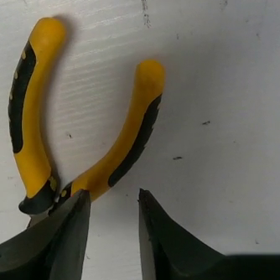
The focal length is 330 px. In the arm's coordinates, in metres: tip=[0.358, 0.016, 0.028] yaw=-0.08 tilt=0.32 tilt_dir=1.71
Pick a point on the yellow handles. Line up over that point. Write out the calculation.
Yellow handles: pixel (34, 115)
Where the gripper would land: (115, 187)
Error right in the image ≈ -0.033 m
Error up in the image ≈ 0.037 m
Image right, in the arm's axes = (cos(yaw), sin(yaw)) = (cos(-0.08), sin(-0.08)) = (0.997, -0.080)
Image up, in the arm's axes = (-sin(yaw), cos(yaw)) = (0.080, 0.997)
Move = error right * image right + error up * image up = -0.033 * (0.997, -0.080) + 0.037 * (0.080, 0.997) = (-0.030, 0.040) m
Goal = tip + move = (0.358, 0.016) + (-0.030, 0.040) = (0.328, 0.056) m
Length of the move = sqrt((-0.030)^2 + 0.040^2) = 0.050 m
Already lined up (within 0.02 m)? 0.050 >= 0.02, so no
